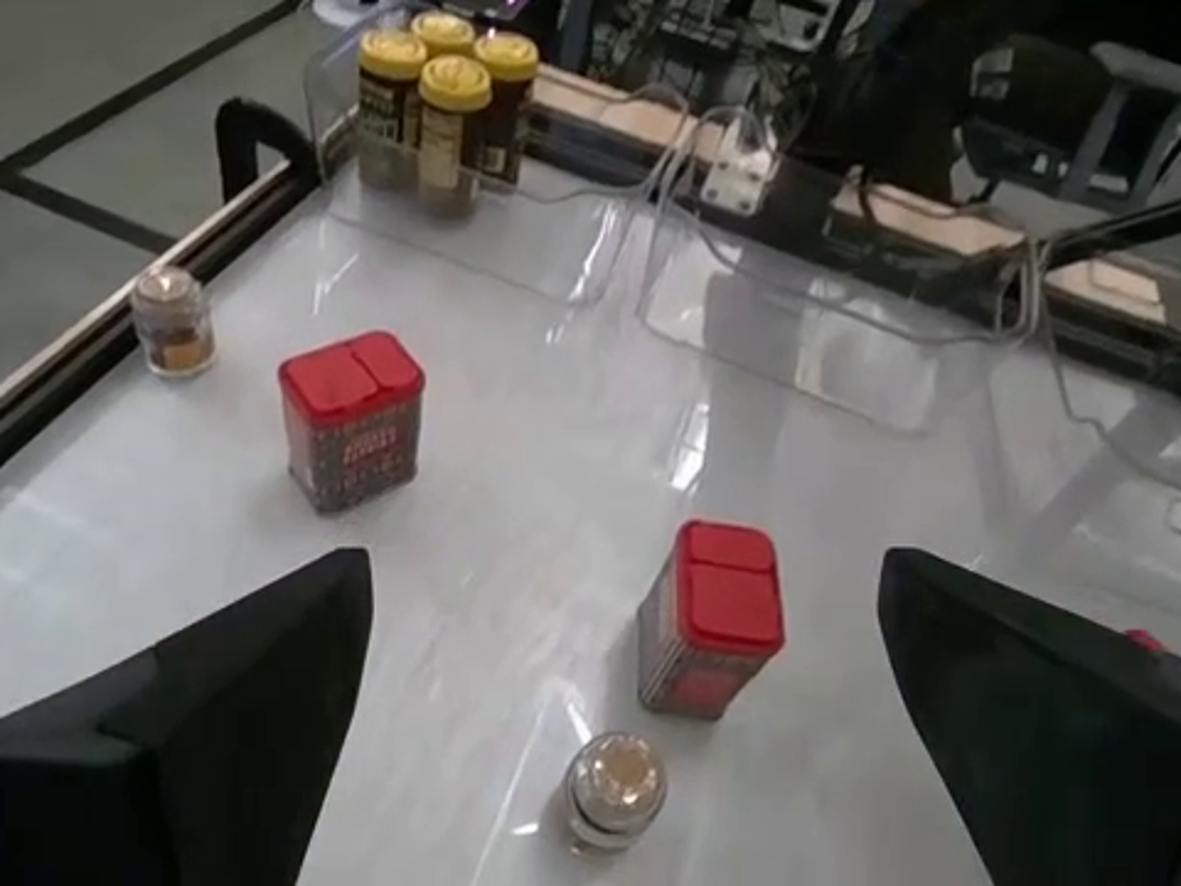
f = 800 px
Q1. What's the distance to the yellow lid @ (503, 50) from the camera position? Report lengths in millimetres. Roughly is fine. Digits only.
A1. 589

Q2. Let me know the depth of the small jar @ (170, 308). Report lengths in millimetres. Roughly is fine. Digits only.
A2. 450

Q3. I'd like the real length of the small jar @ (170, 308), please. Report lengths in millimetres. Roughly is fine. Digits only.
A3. 65

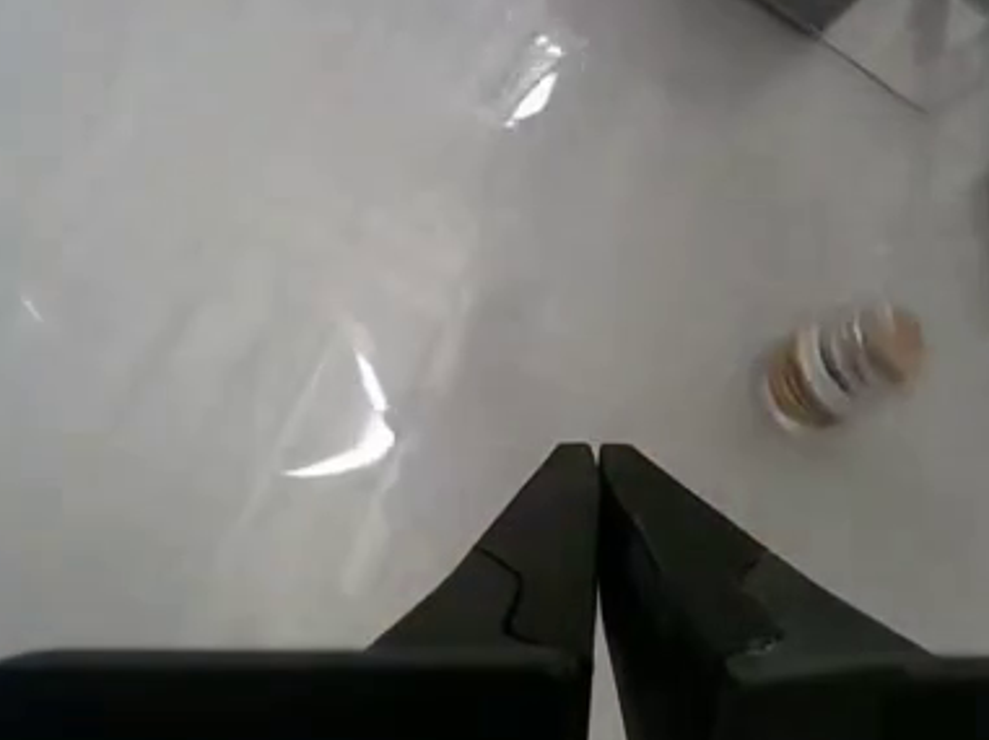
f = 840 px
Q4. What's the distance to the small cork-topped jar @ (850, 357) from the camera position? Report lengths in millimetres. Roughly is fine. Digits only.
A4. 300

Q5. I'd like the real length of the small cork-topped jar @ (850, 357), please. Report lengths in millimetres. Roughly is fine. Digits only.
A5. 61

